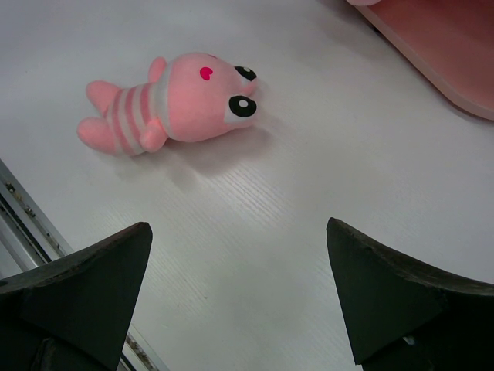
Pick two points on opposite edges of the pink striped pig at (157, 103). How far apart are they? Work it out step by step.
Real size ≈ 19.8 cm
Endpoints: (80, 122), (256, 80)
Size in the image = √((256 - 80)² + (122 - 80)²) = 181 px
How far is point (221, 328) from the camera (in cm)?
31.5
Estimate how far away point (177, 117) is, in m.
0.30
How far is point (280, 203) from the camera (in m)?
0.34
